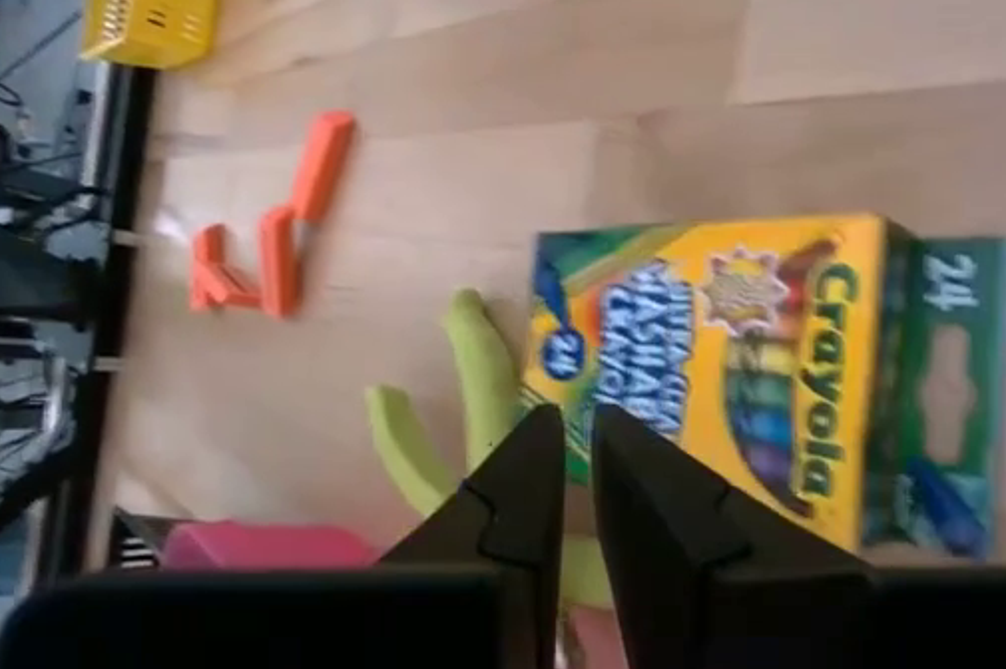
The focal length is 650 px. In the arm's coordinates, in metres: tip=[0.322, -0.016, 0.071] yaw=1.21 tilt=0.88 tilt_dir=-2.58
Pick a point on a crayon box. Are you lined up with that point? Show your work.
Crayon box: pixel (734, 375)
Where the gripper would land if lowered vertically: (744, 425)
Error right in the image ≈ -0.002 m
Error up in the image ≈ 0.011 m
Image right, in the arm's axes = (cos(yaw), sin(yaw)) = (cos(1.21), sin(1.21)) = (0.353, 0.936)
Image up, in the arm's axes = (-sin(yaw), cos(yaw)) = (-0.936, 0.353)
Move = error right · image right + error up · image up = -0.002 · (0.353, 0.936) + 0.011 · (-0.936, 0.353) = (-0.011, 0.002) m
Target = tip + move = (0.322, -0.016) + (-0.011, 0.002) = (0.311, -0.014) m
Length of the move = √((-0.011)² + 0.002²) = 0.011 m
Lined up (within 0.02 m)? 0.011 < 0.02, so yes
